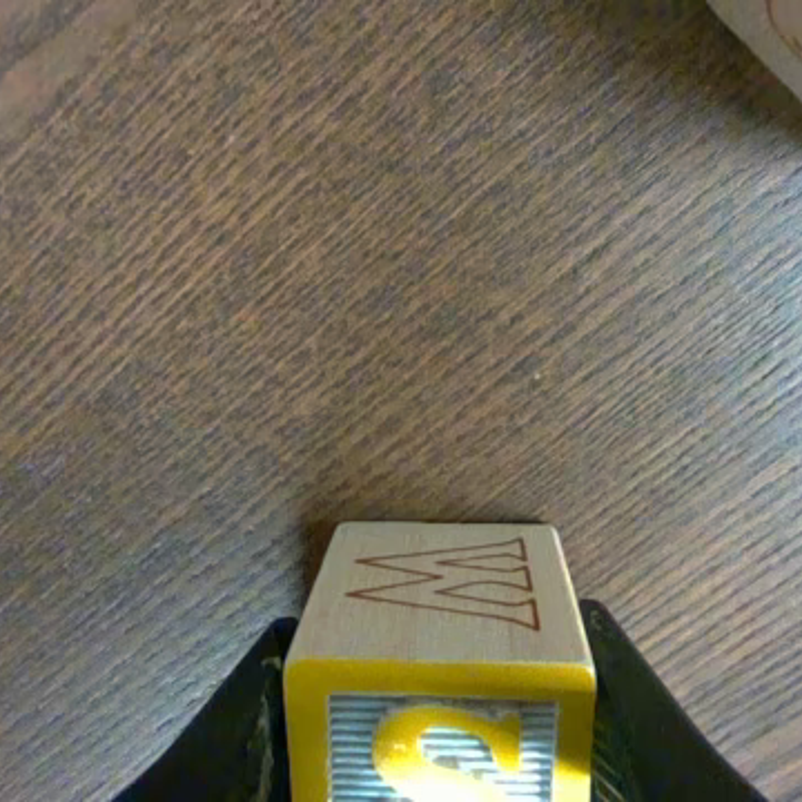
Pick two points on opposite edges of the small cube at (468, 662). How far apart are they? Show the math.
True span ≈ 2.9 cm
Edge pixels: (288, 662), (591, 662)
Span in pixels = 591 − 288 = 303 px
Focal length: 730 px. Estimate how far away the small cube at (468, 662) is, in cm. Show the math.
Depth = focal length × true span ÷ span in pixels = 730 × 2.9 ÷ 303 = 7.0 cm
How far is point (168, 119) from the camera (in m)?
0.086
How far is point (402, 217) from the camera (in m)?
0.088
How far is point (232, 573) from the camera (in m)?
0.102
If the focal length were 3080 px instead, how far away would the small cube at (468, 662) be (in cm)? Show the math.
Depth = focal length × true span ÷ span in pixels = 3080 × 2.9 ÷ 303 = 29.5 cm
